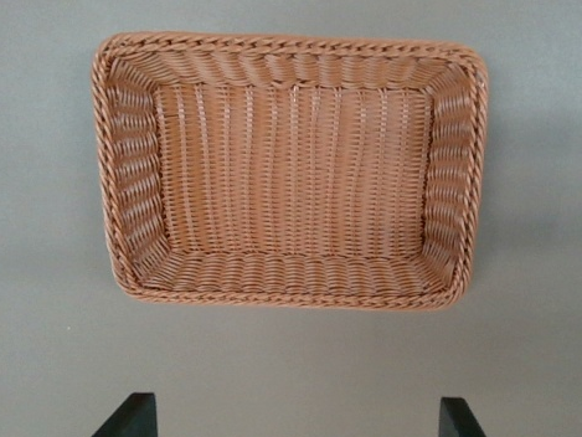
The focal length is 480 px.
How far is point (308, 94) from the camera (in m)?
0.469
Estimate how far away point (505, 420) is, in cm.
57.7
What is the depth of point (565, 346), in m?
0.552
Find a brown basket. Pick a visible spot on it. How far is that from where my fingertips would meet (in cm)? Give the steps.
Where the fingertips would meet: pixel (298, 423), depth ~ 16.4 cm
Brown basket: pixel (282, 168), depth ~ 49.0 cm
Ahead = object depth - fingertip depth = 49.0 - 16.4 = 32.6 cm
Right of the fingertips ~ -3.7 cm
Down from the fingertips ~ -13.6 cm
Straight-line distance = sqrt(ahead**2 + right**2 + down**2) = sqrt(32.6**2 + (-3.7)**2 + (-13.6)**2) = 35.5 cm
